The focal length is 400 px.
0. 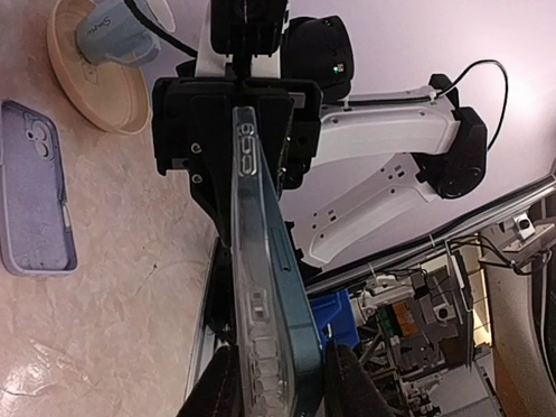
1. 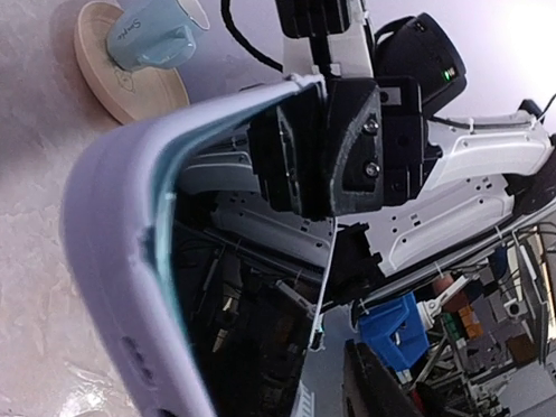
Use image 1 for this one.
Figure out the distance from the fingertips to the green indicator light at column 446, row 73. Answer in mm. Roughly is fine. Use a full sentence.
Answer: The separation between the fingertips and the green indicator light at column 446, row 73 measures 234 millimetres.
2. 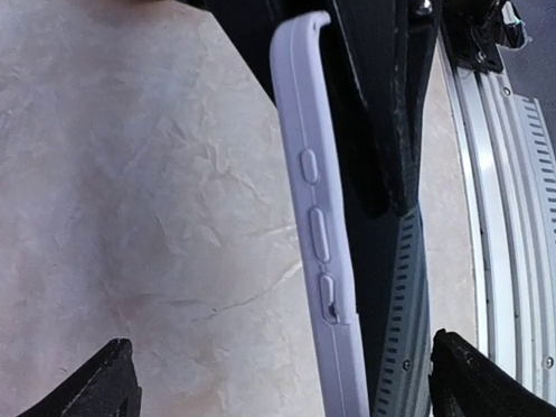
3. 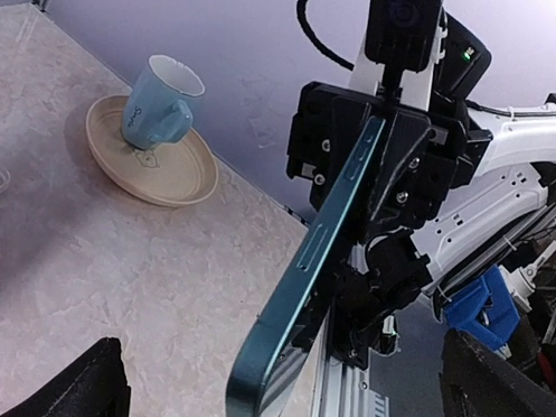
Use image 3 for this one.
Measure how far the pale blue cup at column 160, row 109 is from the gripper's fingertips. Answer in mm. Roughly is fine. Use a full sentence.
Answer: The Euclidean distance from the gripper fingertips to the pale blue cup at column 160, row 109 is 413 millimetres.
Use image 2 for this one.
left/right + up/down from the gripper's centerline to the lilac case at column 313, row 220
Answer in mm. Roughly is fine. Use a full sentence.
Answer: Aligning the claw with the lilac case at column 313, row 220 in the gripper's frame takes 6 millimetres right and 43 millimetres up.
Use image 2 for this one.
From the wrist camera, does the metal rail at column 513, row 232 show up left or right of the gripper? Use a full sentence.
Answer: Measured against the claw, the metal rail at column 513, row 232 lies right.
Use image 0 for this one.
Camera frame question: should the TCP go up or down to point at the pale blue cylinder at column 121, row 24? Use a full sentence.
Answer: To aim directly at the pale blue cylinder at column 121, row 24, the end effector must shift, in its own camera frame, up.
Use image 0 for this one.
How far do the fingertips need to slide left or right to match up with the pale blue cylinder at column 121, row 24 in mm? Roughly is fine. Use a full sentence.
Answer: Laterally, the pale blue cylinder at column 121, row 24 lies away from the gripper tips by 180 millimetres left.
